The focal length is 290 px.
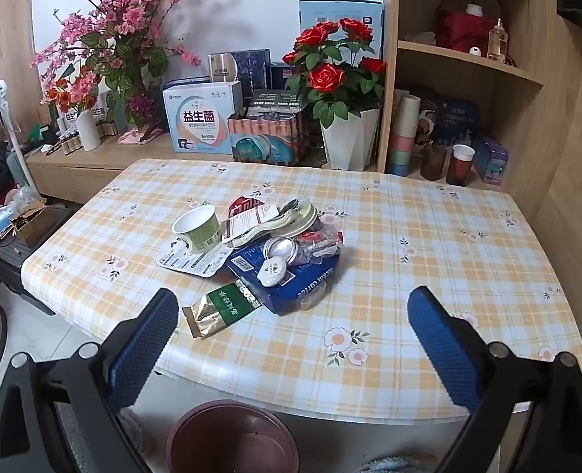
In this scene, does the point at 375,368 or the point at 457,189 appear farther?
the point at 457,189

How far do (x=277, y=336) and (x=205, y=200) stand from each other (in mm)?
400

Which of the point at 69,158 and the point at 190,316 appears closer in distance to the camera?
the point at 190,316

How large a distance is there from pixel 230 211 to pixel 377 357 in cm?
37.4

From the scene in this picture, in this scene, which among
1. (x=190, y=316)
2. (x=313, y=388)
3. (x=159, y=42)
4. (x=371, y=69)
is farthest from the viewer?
(x=159, y=42)

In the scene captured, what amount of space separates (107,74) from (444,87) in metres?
1.368

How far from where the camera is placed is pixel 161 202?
2.189 ft

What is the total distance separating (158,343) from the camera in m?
0.093

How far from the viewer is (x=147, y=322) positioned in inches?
3.40

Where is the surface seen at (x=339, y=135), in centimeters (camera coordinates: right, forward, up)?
(12.9, 72.1, 26.6)

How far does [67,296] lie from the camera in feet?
1.413

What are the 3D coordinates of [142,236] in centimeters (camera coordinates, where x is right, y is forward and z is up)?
(-32.5, 56.8, -0.5)

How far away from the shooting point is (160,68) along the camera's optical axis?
3.343ft

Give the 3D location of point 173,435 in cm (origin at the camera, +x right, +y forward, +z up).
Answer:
(-23.9, 44.6, -41.4)

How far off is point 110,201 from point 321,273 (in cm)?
61.8

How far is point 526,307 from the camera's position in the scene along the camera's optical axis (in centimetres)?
38.0

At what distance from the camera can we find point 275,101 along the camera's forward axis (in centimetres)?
84.7

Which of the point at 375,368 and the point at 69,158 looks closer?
the point at 375,368

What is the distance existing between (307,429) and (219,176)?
0.756 metres

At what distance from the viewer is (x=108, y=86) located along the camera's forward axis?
0.969 metres

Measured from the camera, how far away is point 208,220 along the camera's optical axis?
0.471 meters

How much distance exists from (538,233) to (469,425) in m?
0.938

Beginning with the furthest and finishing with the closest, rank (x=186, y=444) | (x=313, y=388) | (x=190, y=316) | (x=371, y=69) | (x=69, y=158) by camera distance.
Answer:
1. (x=69, y=158)
2. (x=371, y=69)
3. (x=186, y=444)
4. (x=190, y=316)
5. (x=313, y=388)
